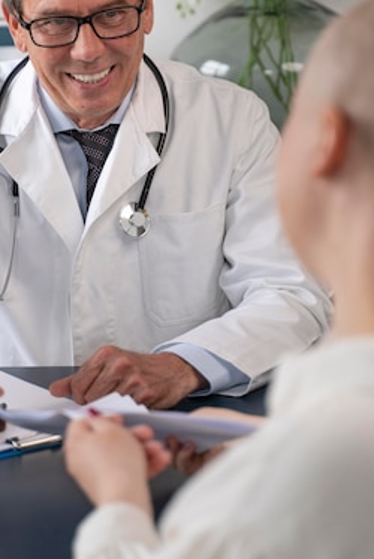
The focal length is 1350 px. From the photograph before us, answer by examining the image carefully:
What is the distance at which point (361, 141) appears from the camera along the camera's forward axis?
85cm

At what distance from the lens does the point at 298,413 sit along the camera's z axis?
85 cm

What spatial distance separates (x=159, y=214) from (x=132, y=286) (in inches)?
4.8

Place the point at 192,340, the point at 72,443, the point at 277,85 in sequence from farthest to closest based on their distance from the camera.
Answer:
the point at 277,85 > the point at 192,340 > the point at 72,443

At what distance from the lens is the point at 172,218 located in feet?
6.98

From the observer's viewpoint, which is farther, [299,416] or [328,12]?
[328,12]

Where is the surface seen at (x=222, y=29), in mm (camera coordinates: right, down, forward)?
(69, -492, 2637)

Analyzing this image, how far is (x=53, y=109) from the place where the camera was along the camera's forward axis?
2171 mm

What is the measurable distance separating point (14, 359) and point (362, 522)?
4.52 ft

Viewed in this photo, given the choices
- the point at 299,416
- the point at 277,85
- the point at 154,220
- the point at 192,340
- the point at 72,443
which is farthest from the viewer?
the point at 277,85

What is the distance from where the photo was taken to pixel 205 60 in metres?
2.64

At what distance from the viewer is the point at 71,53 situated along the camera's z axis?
2.07 meters

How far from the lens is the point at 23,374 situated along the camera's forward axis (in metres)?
1.79

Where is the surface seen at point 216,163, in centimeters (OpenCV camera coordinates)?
(5, -19, 218)

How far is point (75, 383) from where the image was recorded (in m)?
1.65

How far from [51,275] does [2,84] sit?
0.36 m

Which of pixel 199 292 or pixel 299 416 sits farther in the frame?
pixel 199 292

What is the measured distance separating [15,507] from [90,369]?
0.36 m

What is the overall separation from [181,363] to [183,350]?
0.03 meters

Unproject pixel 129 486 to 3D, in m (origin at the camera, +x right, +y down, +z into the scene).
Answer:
(-0.04, 0.15, 0.99)

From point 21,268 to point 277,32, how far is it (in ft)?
2.60

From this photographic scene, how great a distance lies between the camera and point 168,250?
2.12 m
